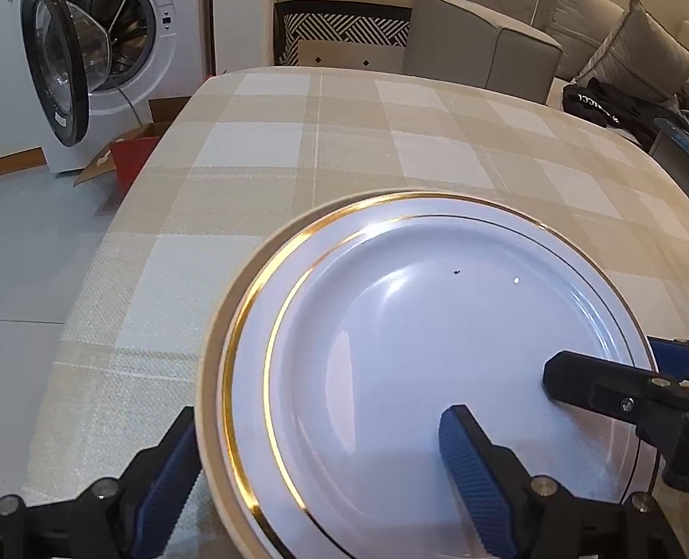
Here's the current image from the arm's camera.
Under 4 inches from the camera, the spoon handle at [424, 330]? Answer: This photo doesn't show any spoon handle.
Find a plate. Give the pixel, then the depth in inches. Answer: [428, 369], 5 inches
